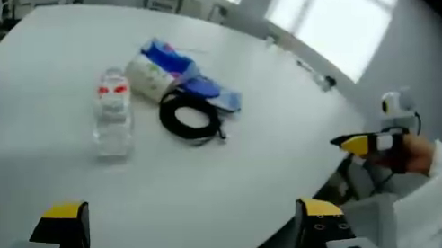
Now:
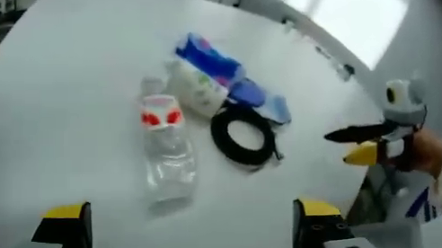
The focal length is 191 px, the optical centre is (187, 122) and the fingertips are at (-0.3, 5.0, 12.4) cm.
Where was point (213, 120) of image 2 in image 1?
[162, 104]
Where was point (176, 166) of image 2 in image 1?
[117, 129]
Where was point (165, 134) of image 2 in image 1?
[110, 101]
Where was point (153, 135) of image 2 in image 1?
[102, 101]
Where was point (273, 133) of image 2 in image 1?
[221, 119]
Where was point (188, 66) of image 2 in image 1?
[144, 60]
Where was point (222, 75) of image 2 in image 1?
[177, 70]
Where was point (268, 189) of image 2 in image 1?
[206, 160]
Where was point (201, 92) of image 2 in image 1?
[150, 78]
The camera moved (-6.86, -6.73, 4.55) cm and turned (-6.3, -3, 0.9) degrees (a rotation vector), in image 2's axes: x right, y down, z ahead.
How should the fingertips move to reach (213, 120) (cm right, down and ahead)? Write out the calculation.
Same point in image 1: (162, 104)
Lens distortion: small
With the camera's turn undone = (162, 104) rotated by (6.3, 3, -0.9) degrees = (171, 83)
Parallax in x = 171 - 213 = -42 px
Pixels from centre = 171 - 187 = -16 px
Depth = (focal length · move right - pixels from centre · move ahead) / parallax = (191 · (-6.86) - (-16) · 4.55) / (-42) = (-1310.26 - (-72.8)) / (-42) = -1237.46 / (-42) = 29.5 cm
Right of the camera = (x - centre x) · depth / focal length = (213 - 187) · 29.5 / 191 = 4.0 cm
Down from the camera = (y - centre y) · depth / focal length = (120 - 122) · 29.5 / 191 = -0.3 cm
Offset = (right, down, depth) - fingertips = (4.0, -0.3, 29.5) - (-0.3, 5.0, 12.4) = (4.3, -5.3, 17.1) cm
Between the fingers? no
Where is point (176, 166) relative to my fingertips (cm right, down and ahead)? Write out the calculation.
Same point in image 1: (117, 129)
Lens distortion: small
With the camera's turn undone = (117, 129) rotated by (6.3, 3, -0.9) degrees = (128, 109)
Parallax in y = 109 - 166 = -57 px
Pixels from centre = 109 - 122 = -13 px
Depth = (focal length · move down - pixels from centre · move ahead) / parallax = (191 · (-6.73) - (-13) · 4.55) / (-57) = (-1285.43 - (-59.15)) / (-57) = -1226.28 / (-57) = 21.5 cm
Right of the camera = (x - centre x) · depth / focal length = (176 - 187) · 21.5 / 191 = -1.2 cm
Down from the camera = (y - centre y) · depth / focal length = (166 - 122) · 21.5 / 191 = 5.0 cm
Offset = (right, down, depth) - fingertips = (-1.2, 5.0, 21.5) - (-0.3, 5.0, 12.4) = (-0.9, 0.0, 9.1) cm
Between the fingers? no
